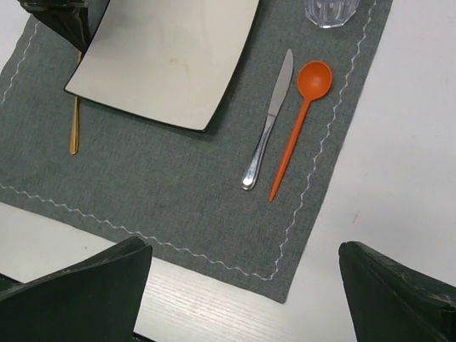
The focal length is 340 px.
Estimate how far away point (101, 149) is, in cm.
44.0
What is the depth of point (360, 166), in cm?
38.4
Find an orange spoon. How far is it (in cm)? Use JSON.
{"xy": [314, 80], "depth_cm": 39.9}
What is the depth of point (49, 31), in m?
0.48
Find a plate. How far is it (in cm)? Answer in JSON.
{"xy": [161, 59], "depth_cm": 43.9}
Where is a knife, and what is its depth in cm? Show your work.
Pixel: (286, 72)
Endpoints: (245, 189), (292, 54)
Size in pixels = sqrt((292 - 245)**2 + (189 - 54)**2) = 143 px
True size ~ 18.1 cm
Distance = focal length * true size / size in pixels = 340 * 18.1 / 143 = 43.0 cm
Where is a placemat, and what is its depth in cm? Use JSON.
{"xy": [158, 182], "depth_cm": 41.9}
